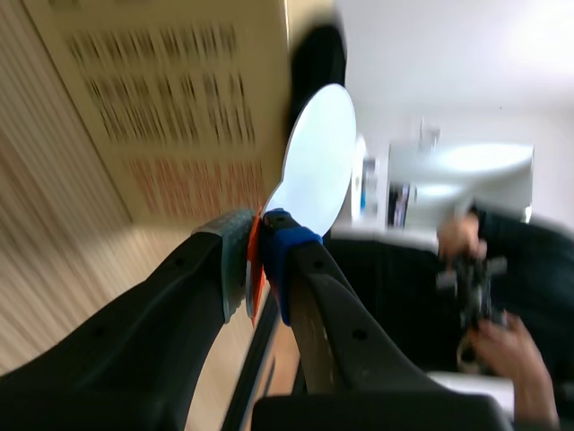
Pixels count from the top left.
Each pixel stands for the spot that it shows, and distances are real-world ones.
Prompt: What distance separates the point at <422, 216> from the point at <265, 102>?
Response: 270.3 centimetres

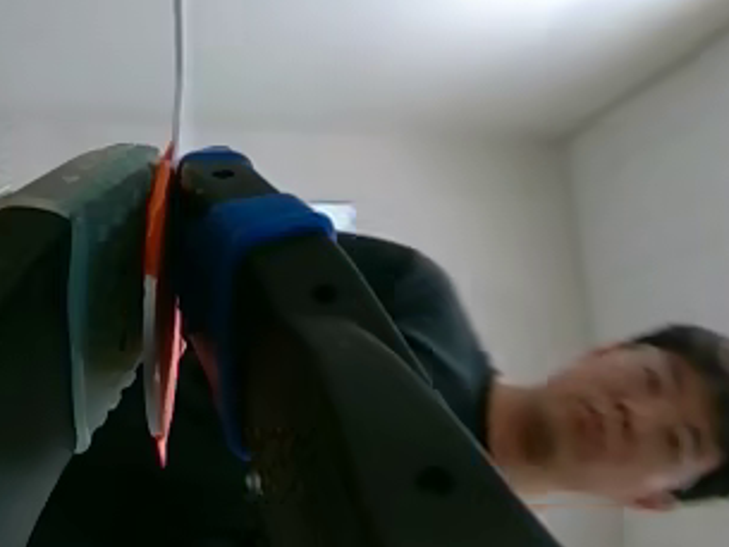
Prompt: What distance separates the point at <572, 283> from the point at <249, 333>?
Response: 266.7 centimetres

